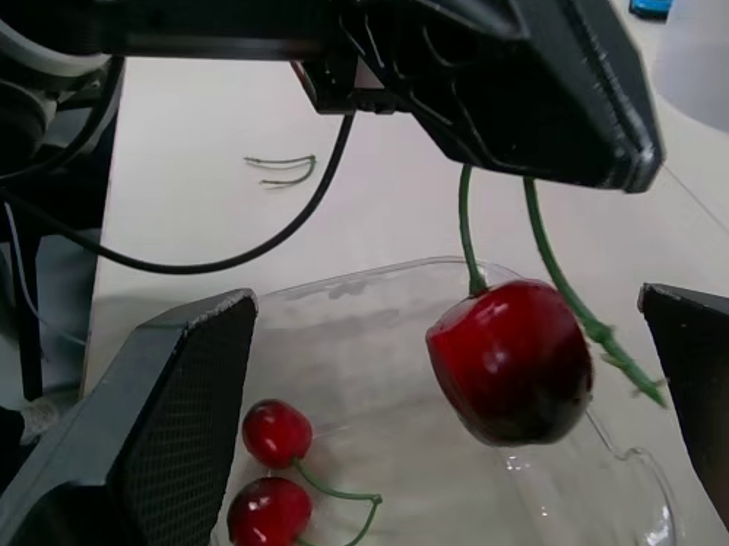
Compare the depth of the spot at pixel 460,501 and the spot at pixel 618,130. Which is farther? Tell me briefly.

Probably the spot at pixel 460,501.

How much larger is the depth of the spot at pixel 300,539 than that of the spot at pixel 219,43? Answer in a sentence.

It's 119 mm farther away.

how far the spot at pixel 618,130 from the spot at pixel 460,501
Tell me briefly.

Around 219 mm.

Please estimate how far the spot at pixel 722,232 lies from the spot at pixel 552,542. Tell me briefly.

Around 231 mm, point to point.

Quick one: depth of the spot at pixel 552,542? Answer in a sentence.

The depth is 233 mm.

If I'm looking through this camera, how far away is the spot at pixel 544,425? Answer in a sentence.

I'd say 87 mm.

